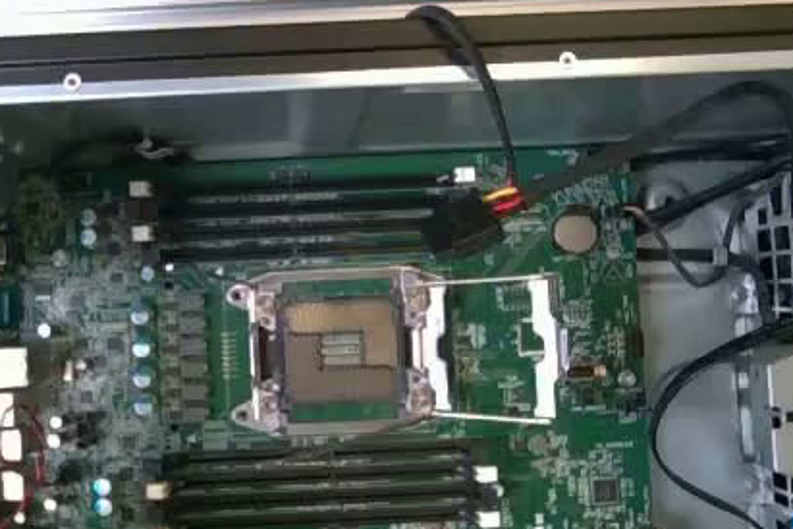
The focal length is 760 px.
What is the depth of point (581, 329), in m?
0.359
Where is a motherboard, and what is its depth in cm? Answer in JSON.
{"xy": [273, 375], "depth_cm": 35.7}
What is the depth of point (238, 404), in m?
0.358
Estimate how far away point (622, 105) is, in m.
0.255
